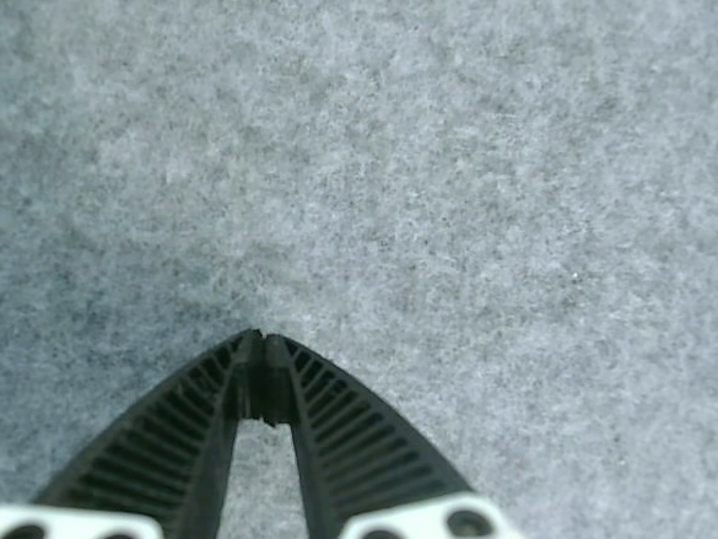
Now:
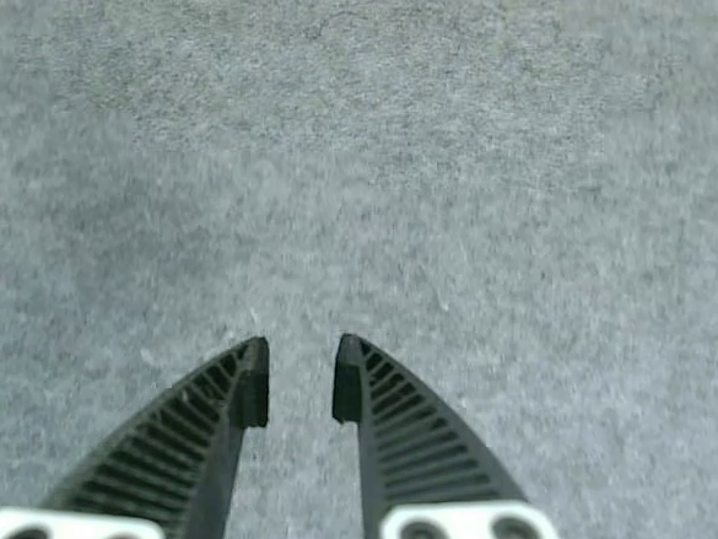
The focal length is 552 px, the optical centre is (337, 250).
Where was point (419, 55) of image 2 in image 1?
out of view
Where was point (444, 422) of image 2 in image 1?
on the gripper
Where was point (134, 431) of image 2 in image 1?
on the gripper
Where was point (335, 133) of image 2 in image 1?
out of view
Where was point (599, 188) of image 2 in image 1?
out of view
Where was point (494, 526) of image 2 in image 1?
on the gripper
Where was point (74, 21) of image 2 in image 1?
out of view
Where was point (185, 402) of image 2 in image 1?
on the gripper
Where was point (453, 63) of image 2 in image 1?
out of view
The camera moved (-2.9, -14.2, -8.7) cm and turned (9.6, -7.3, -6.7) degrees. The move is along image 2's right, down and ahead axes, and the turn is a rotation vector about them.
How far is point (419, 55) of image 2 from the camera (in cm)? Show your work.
Match in image 1: out of view, so can't triangulate
Depth ~ 31.0 cm
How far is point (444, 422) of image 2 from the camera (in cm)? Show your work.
Match in image 1: it moves with the camera, so can't triangulate
Depth ~ 9.7 cm
